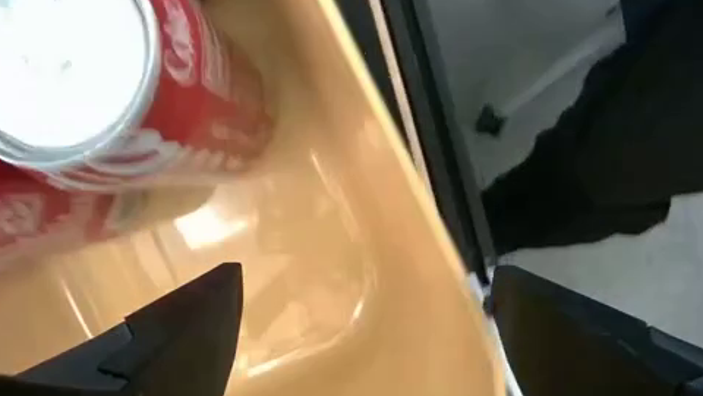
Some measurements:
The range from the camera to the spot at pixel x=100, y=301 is 22.5 cm.
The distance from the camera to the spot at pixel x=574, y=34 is 90.4 cm.
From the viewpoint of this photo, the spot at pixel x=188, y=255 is 22.3 cm away.
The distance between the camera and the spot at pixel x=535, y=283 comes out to 9.4 cm.
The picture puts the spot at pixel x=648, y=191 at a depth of 44.8 cm.
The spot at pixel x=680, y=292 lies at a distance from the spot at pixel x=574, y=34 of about 52.4 cm.
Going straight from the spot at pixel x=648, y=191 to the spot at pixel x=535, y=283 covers 42.5 cm.
